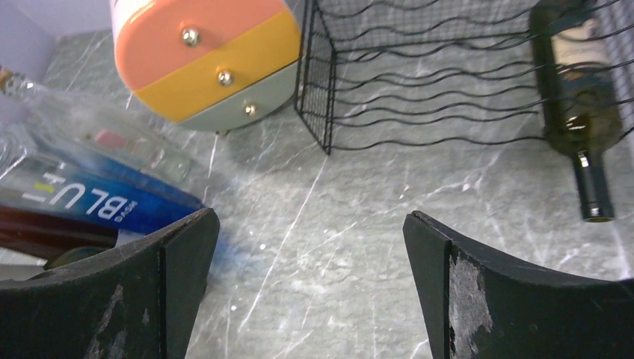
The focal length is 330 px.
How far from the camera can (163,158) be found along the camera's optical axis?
58.1 cm

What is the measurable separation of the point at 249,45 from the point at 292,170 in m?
0.192

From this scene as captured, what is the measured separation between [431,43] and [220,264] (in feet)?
1.578

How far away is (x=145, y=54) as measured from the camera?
0.370 meters

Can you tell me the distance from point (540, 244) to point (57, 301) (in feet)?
1.517

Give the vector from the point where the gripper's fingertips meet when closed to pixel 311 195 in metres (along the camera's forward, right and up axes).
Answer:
(0.340, -0.011, -0.008)

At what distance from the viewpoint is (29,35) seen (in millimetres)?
756

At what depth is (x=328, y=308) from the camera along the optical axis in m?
0.431

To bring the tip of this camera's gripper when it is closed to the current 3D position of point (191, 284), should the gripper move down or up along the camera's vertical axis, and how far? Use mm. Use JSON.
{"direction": "down", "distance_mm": 22}

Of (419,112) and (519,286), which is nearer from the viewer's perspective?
(519,286)

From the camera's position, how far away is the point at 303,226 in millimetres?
477

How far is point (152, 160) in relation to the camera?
0.566 m

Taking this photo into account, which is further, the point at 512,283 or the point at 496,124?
the point at 496,124

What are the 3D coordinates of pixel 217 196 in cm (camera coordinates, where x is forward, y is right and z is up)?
(53.1, -17.2, -3.0)

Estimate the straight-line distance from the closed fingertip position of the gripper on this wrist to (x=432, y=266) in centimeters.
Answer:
5.8

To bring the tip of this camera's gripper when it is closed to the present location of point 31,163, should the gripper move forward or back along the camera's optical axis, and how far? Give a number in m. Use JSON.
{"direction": "forward", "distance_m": 0.125}

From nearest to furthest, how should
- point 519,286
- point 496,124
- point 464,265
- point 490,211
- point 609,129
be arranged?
point 519,286 → point 464,265 → point 609,129 → point 490,211 → point 496,124

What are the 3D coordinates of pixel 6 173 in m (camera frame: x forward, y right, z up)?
(0.267, -0.263, 0.003)

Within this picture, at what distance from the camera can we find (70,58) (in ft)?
2.476

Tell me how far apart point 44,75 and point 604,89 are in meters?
1.067

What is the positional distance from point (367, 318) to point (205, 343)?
23.5 cm

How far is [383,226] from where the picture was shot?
448mm

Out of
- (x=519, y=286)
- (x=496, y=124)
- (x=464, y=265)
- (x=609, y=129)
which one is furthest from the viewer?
(x=496, y=124)

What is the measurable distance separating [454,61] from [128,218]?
0.503 meters

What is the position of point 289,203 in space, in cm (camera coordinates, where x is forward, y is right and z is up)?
(49.5, -5.0, -3.8)

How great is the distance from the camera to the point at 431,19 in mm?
532
